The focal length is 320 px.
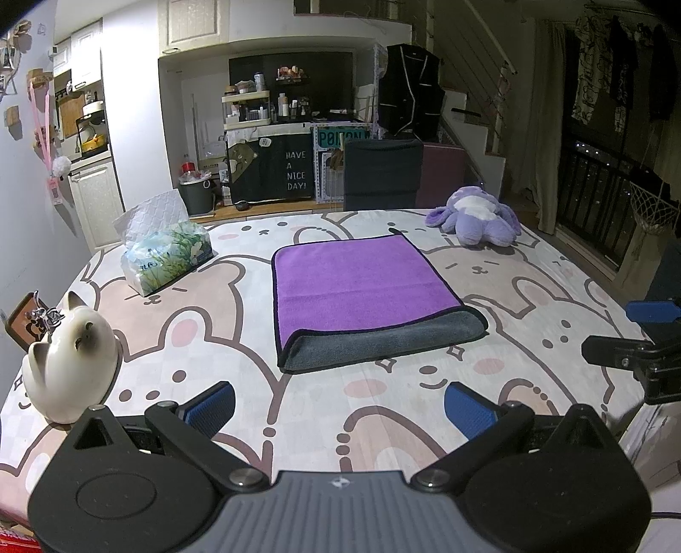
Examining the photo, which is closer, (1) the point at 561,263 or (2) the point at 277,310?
(2) the point at 277,310

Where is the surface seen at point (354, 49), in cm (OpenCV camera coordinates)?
(11.8, -200.0, 181.2)

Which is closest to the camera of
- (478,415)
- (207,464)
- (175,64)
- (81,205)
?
(207,464)

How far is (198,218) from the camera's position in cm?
211.5

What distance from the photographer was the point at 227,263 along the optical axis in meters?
0.60

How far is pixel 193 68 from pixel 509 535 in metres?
2.80

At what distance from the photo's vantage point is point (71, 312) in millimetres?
316

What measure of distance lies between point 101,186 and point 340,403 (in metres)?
2.48

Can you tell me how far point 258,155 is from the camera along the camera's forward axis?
6.594 feet

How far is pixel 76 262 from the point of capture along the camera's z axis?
0.91 metres

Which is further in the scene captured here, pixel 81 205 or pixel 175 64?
pixel 81 205

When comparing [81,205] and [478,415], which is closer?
[478,415]

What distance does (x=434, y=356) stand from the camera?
0.41m

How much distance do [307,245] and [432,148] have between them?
167.1 cm

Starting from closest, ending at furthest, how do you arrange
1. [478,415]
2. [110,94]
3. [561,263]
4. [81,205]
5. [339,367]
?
[478,415] → [339,367] → [561,263] → [110,94] → [81,205]

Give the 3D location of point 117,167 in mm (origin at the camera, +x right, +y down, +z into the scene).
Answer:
(-1585, -1024, 1689)

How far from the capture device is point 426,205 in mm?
2083

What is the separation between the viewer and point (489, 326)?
1.508ft

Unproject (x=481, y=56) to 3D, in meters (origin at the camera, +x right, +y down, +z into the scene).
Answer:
(1.088, -1.950, 1.657)

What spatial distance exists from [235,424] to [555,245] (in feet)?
10.01

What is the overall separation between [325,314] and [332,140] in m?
1.92

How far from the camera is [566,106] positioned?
1969 millimetres

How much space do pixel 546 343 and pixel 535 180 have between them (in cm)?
306.6
